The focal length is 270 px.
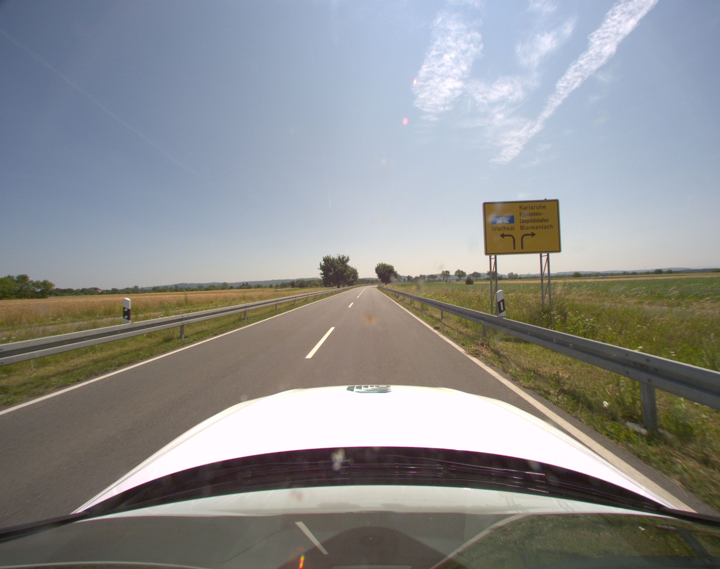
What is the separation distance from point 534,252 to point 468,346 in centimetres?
493

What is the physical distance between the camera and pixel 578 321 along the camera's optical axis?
6.14 m

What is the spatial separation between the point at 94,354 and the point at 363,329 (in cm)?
710

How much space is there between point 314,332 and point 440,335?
386 cm

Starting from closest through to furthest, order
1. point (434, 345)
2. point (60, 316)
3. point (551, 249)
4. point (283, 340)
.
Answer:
point (434, 345) < point (283, 340) < point (551, 249) < point (60, 316)

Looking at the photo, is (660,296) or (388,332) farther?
(660,296)

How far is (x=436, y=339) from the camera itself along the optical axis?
23.5ft

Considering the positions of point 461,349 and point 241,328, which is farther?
point 241,328

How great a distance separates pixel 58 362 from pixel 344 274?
218 feet

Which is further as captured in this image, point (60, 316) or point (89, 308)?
point (89, 308)

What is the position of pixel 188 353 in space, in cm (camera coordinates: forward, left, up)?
(618, 404, -160)

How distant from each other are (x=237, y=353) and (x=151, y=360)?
66.3 inches

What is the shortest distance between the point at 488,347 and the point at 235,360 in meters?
5.41

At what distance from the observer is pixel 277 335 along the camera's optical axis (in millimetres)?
8261

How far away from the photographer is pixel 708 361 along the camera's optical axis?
12.5 feet

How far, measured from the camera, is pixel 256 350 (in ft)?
20.8

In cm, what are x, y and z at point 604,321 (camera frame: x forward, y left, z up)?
(558, -497, -78)

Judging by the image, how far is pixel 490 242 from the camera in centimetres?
896

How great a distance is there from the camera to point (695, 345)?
422cm

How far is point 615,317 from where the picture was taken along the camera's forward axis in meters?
6.17

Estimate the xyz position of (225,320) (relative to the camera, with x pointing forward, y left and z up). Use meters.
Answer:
(12.31, 6.36, -1.68)

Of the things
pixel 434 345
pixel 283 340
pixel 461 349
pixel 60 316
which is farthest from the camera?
pixel 60 316

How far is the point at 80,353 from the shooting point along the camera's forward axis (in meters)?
6.64
